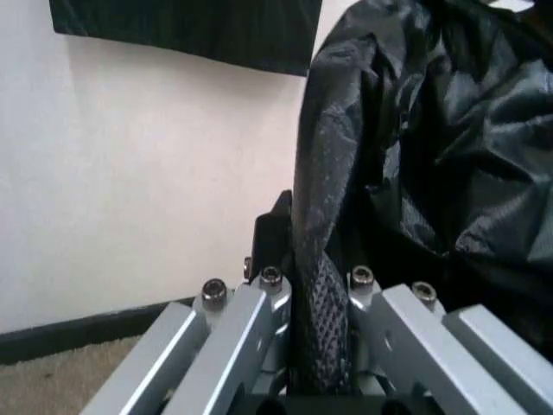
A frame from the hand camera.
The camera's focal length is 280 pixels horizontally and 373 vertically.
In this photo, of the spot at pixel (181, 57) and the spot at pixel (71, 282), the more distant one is the spot at pixel (71, 282).
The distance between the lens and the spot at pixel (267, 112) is 0.45 m.
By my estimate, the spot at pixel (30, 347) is 0.46 m from the camera.
